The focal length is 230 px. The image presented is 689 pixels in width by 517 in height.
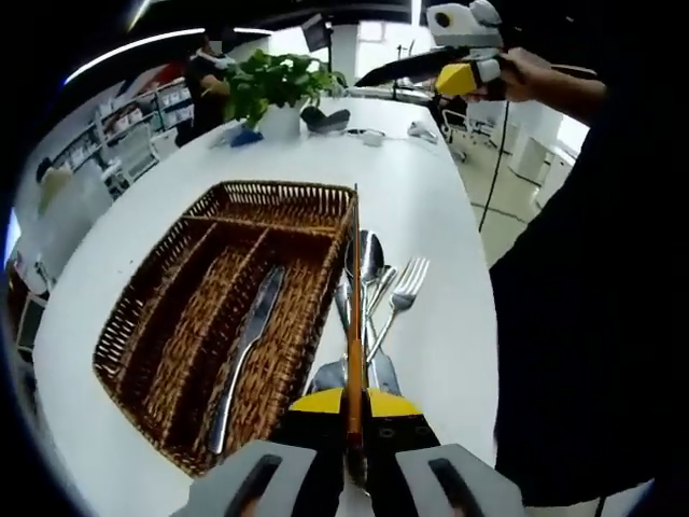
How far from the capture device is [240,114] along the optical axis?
0.451 metres

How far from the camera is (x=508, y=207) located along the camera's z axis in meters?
1.789

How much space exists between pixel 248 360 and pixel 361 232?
189 millimetres

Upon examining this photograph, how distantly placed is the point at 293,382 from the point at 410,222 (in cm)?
27.2

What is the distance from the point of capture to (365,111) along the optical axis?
2.998 feet

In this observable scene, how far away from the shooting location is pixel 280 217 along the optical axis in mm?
317

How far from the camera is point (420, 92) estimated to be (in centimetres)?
214.5

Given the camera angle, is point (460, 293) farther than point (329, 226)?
No

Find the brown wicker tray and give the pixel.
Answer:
[162, 324]

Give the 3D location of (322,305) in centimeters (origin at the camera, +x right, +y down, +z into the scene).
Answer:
(-3.1, 2.4, 20.4)

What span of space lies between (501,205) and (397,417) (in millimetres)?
2328

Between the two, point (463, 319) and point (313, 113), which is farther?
point (313, 113)

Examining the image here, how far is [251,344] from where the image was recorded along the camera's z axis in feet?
0.640

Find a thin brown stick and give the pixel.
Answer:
(353,290)

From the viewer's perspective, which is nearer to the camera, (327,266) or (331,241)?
(327,266)

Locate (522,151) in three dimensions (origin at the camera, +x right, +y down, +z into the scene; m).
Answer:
(2.271, -1.756, 2.121)

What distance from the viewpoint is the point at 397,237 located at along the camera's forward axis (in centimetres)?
30.6

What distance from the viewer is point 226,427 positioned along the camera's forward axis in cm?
14.5

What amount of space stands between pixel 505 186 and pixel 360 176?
8.389 feet
